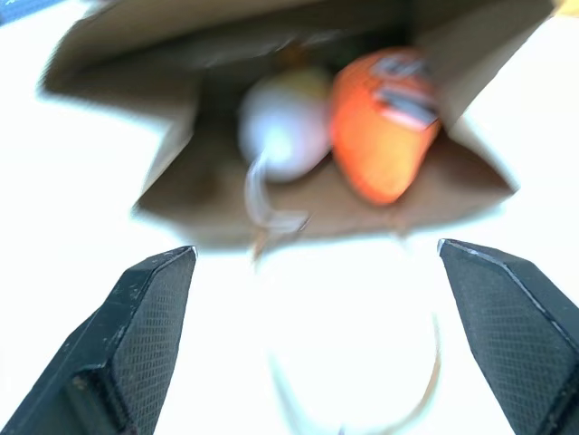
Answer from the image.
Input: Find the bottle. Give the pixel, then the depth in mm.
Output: I can't find the bottle in this picture.
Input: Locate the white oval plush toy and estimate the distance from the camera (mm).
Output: <284, 127>, 204 mm
